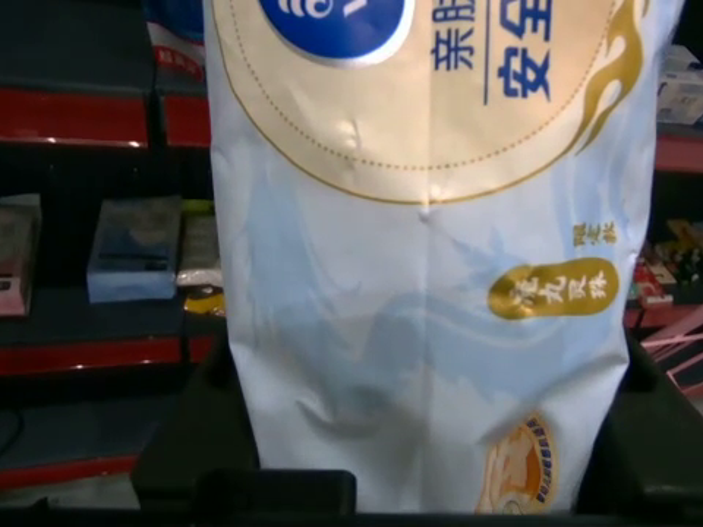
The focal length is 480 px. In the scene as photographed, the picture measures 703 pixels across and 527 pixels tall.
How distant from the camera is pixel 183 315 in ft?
2.411

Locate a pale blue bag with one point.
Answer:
[419, 218]

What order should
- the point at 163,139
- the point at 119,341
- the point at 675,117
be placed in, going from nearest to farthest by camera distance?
1. the point at 163,139
2. the point at 675,117
3. the point at 119,341

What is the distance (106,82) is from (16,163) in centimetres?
49.3

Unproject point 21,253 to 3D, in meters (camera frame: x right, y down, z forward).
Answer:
(-0.476, -0.014, 0.705)

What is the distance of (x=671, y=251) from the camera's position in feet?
3.276

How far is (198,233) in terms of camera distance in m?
0.783

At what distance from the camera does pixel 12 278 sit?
0.680 metres

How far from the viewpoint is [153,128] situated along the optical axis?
0.406 metres

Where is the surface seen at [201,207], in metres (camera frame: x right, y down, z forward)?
(-0.254, -0.095, 0.820)

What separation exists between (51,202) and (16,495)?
2.013ft

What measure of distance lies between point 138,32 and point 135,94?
9.6 centimetres

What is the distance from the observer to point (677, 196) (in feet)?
3.353

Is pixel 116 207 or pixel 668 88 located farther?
pixel 116 207

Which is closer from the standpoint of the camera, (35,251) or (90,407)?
(35,251)

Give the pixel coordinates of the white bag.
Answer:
[426, 293]

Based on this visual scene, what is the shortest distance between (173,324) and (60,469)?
485 millimetres

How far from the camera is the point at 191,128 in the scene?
0.407 metres

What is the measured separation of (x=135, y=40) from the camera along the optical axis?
43.7cm
